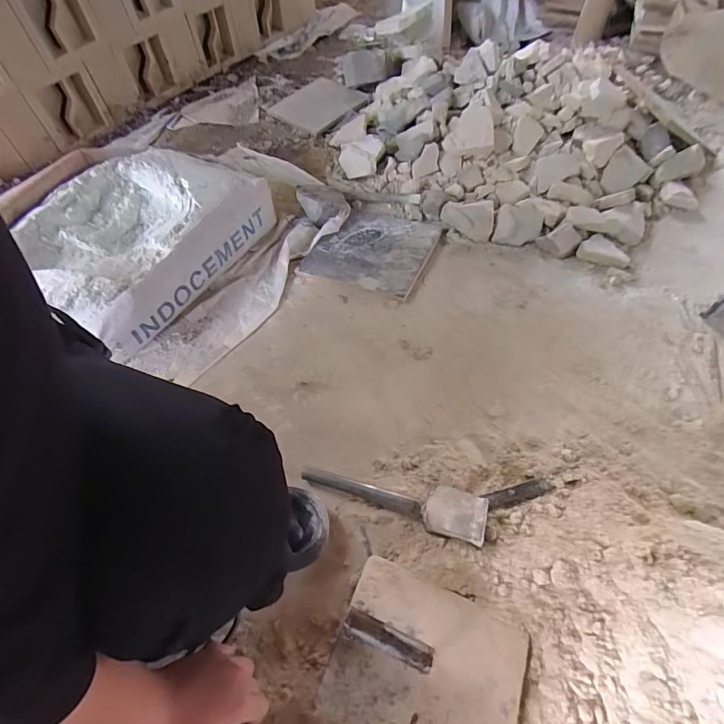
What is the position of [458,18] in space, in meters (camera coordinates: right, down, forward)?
(0.391, -1.387, 1.675)

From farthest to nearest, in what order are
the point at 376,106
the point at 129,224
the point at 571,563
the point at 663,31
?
the point at 663,31 → the point at 376,106 → the point at 129,224 → the point at 571,563

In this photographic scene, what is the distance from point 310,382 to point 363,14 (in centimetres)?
190.6

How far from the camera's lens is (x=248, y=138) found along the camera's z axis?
1194 millimetres

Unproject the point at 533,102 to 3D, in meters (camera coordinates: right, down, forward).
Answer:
(0.430, -0.652, 1.042)

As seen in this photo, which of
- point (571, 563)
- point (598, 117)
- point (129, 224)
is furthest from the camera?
point (598, 117)

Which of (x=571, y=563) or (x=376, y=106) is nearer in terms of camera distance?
(x=571, y=563)

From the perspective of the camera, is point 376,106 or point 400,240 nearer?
point 400,240

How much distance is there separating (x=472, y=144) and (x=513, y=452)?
76.0cm

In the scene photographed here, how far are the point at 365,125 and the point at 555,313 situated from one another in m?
0.766

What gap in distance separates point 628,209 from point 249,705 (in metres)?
1.102

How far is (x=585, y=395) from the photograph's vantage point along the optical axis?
68.5 centimetres

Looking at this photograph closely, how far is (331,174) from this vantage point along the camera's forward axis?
1054 millimetres

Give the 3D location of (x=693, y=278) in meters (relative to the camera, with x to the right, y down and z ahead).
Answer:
(0.662, -0.167, 0.827)

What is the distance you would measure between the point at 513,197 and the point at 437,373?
52.7cm

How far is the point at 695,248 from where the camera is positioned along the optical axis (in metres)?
0.884

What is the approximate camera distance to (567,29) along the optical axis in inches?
61.39

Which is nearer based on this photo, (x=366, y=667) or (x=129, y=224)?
(x=366, y=667)

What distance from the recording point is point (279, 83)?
4.231 ft

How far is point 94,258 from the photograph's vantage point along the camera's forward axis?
2.613ft

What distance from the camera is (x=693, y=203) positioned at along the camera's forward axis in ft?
3.095

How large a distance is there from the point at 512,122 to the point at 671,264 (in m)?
0.511

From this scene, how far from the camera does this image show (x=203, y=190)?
0.808 m
